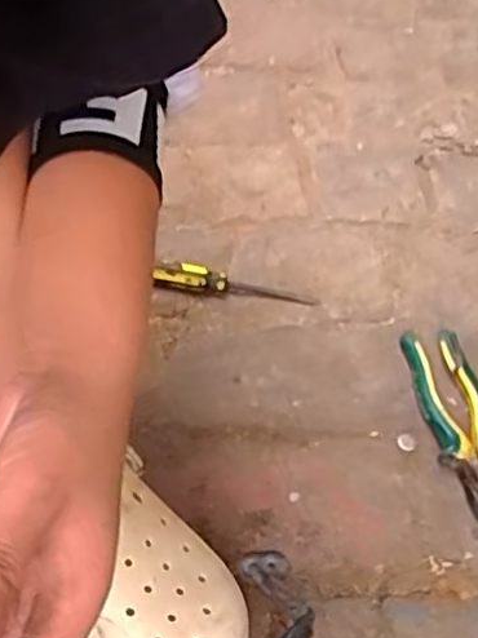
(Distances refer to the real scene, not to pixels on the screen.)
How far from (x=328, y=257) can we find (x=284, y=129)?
205mm

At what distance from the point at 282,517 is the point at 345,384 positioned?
5.50 inches

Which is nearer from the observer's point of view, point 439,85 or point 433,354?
point 433,354

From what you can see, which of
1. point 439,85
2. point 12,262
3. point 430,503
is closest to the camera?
point 12,262

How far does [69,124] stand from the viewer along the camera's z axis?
32.3 cm

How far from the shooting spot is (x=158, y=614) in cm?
44.2

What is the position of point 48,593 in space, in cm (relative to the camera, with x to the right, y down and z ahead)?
(-6.5, 9.3, 24.0)

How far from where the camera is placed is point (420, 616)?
51.9cm

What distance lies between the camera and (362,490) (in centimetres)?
58.5

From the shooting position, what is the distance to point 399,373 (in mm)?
661

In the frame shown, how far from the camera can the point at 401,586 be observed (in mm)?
535

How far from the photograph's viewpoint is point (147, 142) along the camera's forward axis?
341 millimetres

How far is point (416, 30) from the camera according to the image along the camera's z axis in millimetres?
1026

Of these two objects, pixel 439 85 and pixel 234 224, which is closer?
pixel 234 224

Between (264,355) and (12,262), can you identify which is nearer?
(12,262)

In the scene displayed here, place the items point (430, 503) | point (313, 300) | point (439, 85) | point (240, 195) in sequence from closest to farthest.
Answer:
1. point (430, 503)
2. point (313, 300)
3. point (240, 195)
4. point (439, 85)

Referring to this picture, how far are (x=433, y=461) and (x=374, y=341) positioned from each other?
123mm

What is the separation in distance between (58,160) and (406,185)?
1.817 ft

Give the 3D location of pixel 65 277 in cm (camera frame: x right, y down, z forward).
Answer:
(-6.9, -1.6, 29.8)

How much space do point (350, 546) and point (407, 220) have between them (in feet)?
1.17

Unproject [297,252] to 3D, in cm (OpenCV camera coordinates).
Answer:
(5.3, -5.9, 74.1)

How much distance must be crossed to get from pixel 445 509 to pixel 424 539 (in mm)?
32

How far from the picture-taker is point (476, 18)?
104.1 cm
